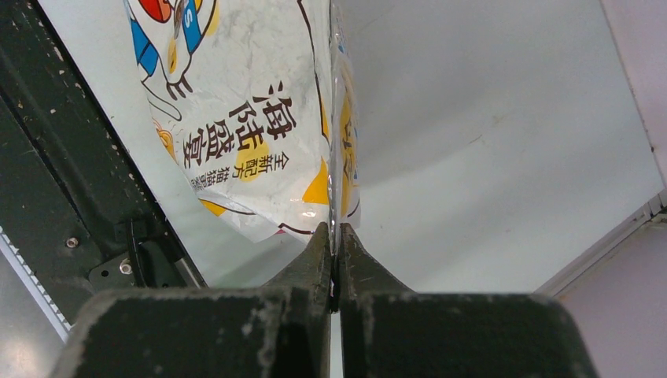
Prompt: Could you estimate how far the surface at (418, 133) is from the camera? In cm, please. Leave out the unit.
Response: 43.9

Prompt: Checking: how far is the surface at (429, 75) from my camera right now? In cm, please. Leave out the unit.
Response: 44.3

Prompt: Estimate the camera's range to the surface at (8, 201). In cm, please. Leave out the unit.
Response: 31.2

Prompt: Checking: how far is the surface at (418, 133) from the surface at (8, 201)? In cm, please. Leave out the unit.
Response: 43.8

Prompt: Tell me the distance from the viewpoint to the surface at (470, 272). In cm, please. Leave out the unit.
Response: 46.5

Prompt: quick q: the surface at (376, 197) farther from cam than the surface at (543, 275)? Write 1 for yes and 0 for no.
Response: 0

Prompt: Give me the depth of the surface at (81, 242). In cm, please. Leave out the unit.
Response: 32.8

